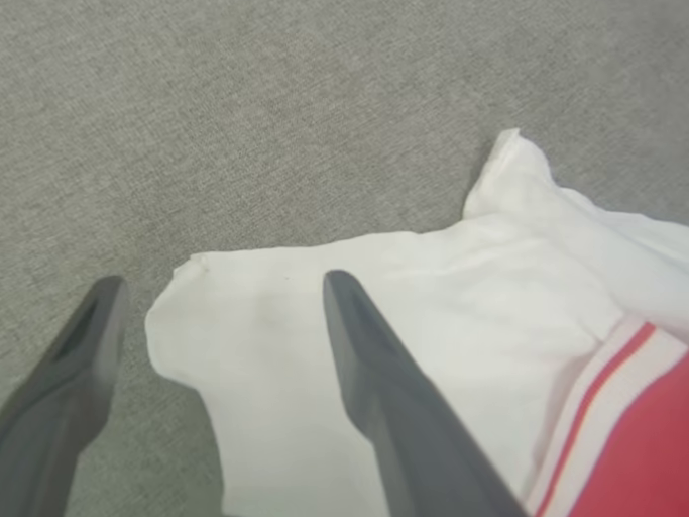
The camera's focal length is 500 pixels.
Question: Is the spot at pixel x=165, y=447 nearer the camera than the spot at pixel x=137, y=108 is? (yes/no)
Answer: Yes

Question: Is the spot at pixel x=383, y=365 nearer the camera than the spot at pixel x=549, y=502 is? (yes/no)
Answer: Yes

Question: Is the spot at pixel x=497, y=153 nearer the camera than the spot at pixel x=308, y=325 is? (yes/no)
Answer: No

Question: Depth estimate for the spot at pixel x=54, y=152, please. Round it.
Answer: 16 centimeters

